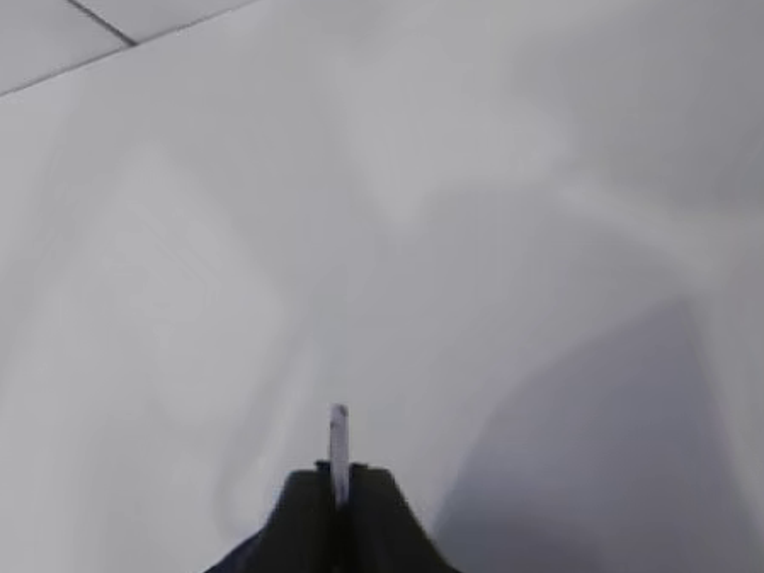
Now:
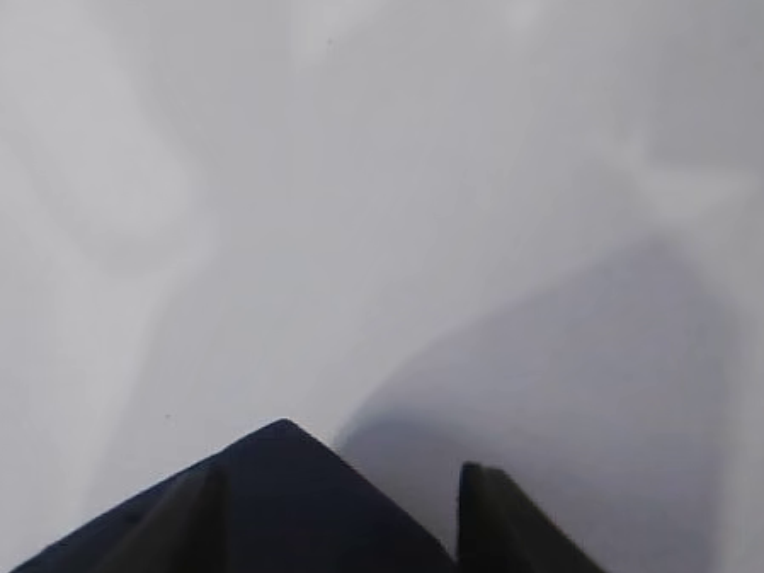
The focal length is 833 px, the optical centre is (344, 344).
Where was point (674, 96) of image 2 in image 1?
[626, 244]
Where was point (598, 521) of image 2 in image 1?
[623, 558]
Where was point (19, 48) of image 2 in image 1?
[111, 267]
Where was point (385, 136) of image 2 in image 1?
[418, 296]
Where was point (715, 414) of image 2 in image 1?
[696, 460]
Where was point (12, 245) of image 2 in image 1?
[110, 419]
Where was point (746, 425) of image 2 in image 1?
[719, 466]
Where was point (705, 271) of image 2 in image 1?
[669, 359]
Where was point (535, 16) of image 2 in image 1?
[519, 202]
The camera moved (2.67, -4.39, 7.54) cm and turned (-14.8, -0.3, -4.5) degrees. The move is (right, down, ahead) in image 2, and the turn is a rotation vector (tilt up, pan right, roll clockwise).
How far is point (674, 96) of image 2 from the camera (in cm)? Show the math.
In image 1: (626, 244)
Lens distortion: small
Without the rotation = (626, 244) rotated by (14.8, 0.3, 4.5) degrees = (666, 38)
Parallax in y = 38 - 96 = -58 px
Pixels from centre = 38 - 344 = -306 px
Depth = (focal length * move down - pixels from centre * move ahead) / parallax = (833 * (-4.39) - (-306) * 7.54) / (-58) = (-3656.87 - (-2307.24)) / (-58) = -1349.63 / (-58) = 23.3 cm
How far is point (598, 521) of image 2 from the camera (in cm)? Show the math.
In image 1: (623, 558)
Lens distortion: small
Without the rotation = (623, 558) rotated by (14.8, 0.3, 4.5) degrees = (609, 359)
Parallax in y = 359 - 521 = -162 px
Pixels from centre = 359 - 344 = 15 px
Depth = (focal length * move down - pixels from centre * move ahead) / parallax = (833 * (-4.39) - 15 * 7.54) / (-162) = (-3656.87 - 113.1) / (-162) = -3769.97 / (-162) = 23.3 cm
